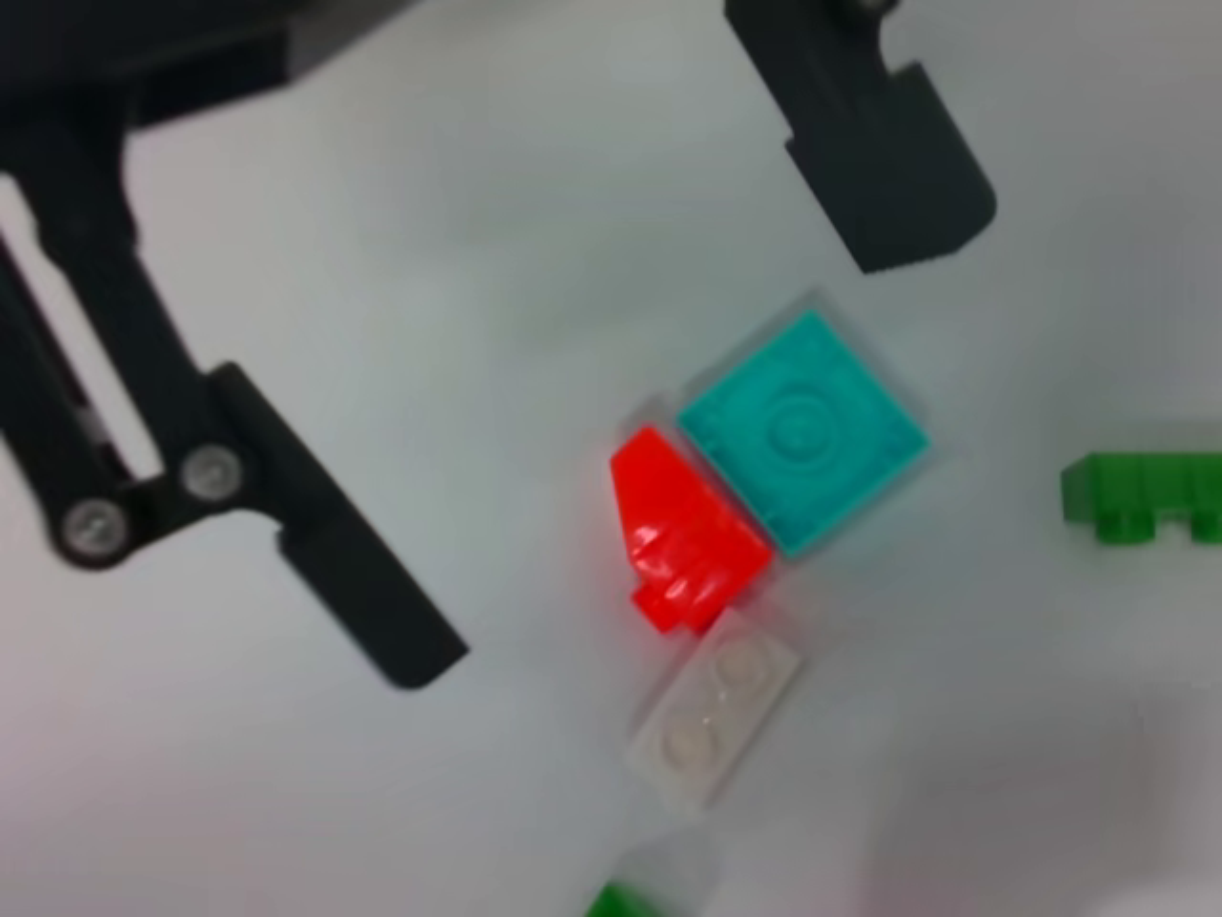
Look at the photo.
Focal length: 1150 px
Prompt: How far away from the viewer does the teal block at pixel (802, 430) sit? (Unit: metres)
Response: Approximately 0.204 metres

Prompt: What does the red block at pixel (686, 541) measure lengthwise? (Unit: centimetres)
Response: Approximately 2.9 centimetres

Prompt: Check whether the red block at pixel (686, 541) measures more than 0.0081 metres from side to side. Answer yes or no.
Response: Yes

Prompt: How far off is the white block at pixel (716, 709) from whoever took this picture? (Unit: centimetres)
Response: Approximately 19.6 centimetres

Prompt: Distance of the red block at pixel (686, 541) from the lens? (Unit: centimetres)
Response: Approximately 19.7 centimetres

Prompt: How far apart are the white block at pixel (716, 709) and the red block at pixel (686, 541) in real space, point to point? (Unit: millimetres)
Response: Approximately 29 millimetres

